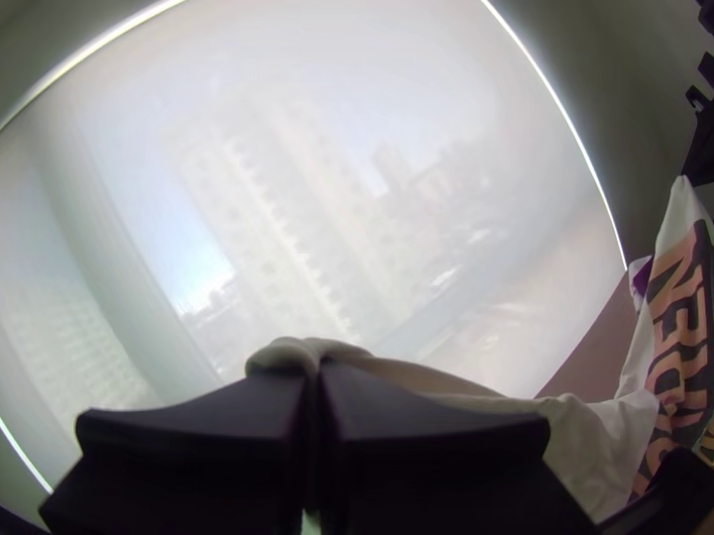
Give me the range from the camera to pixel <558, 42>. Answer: 785mm
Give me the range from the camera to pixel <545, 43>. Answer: 818mm
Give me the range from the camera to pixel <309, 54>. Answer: 705mm
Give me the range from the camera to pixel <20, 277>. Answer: 517mm
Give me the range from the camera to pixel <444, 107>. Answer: 796mm
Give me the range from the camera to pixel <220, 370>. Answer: 648mm
